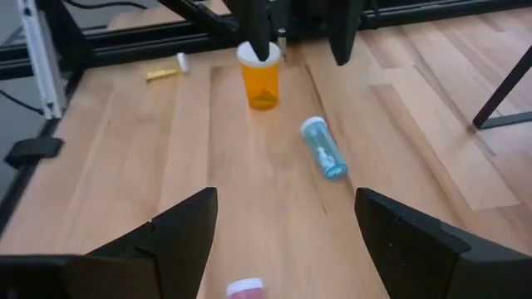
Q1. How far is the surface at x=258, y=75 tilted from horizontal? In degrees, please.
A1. 87

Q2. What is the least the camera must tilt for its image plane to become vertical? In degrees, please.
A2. 52

